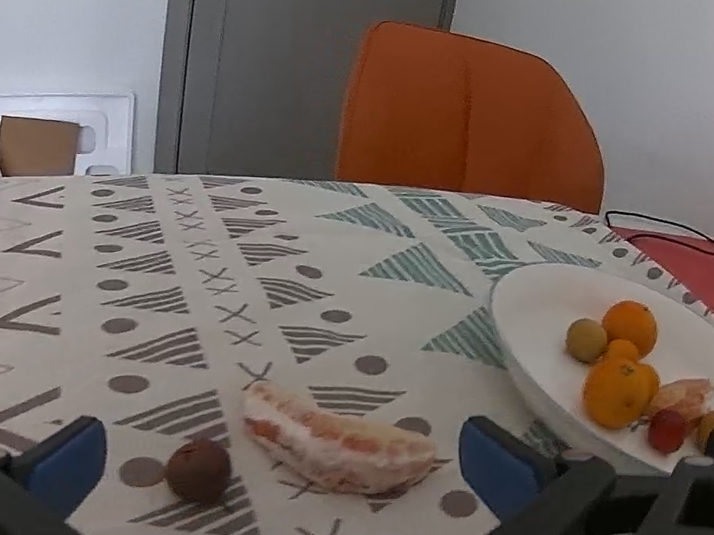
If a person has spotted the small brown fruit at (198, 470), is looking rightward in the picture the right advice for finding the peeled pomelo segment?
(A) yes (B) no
(A) yes

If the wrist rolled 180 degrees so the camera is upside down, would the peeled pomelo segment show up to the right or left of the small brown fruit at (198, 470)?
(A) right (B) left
(B) left

